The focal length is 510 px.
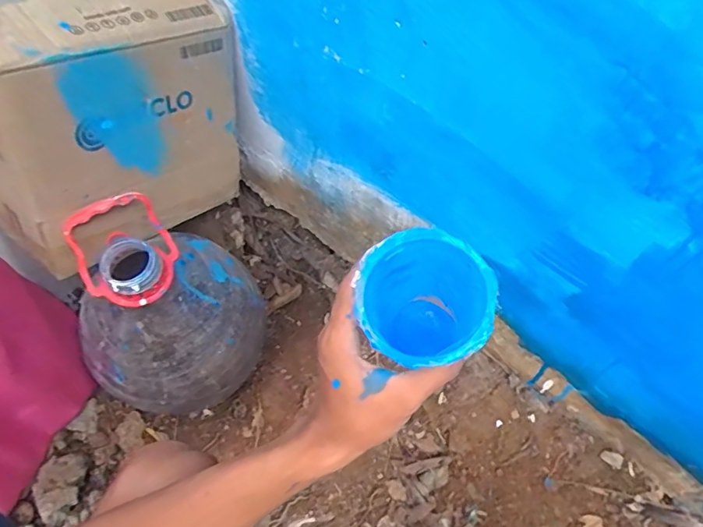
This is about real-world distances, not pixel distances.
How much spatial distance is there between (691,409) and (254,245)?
2.341 ft

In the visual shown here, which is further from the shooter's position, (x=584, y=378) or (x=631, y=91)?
(x=584, y=378)

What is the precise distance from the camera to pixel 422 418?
707 mm

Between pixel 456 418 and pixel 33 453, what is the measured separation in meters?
0.576

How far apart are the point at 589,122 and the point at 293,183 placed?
1.631 feet

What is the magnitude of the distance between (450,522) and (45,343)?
54.3cm

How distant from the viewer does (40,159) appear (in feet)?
1.843

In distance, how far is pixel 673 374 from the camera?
1.730 ft

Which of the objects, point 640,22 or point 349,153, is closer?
point 640,22

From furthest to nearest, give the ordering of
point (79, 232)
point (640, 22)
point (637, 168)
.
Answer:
point (79, 232)
point (637, 168)
point (640, 22)

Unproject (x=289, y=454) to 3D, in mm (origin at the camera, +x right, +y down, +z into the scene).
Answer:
(-44, 135, 359)

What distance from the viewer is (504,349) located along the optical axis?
697mm

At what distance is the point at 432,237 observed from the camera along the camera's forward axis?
0.351 meters

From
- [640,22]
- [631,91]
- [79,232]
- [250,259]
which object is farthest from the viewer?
[250,259]

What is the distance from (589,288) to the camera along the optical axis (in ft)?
1.696

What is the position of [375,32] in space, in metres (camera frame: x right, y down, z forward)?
(0.022, -0.215, 0.472)

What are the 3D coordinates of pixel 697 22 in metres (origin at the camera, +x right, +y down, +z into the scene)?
(0.203, -0.141, 0.298)

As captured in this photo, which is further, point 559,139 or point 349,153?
point 349,153

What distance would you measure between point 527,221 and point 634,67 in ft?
0.645

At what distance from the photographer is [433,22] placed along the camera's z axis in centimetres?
42.5

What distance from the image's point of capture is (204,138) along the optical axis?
65.6 centimetres

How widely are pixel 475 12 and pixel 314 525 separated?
617 mm

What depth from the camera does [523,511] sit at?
25.70 inches
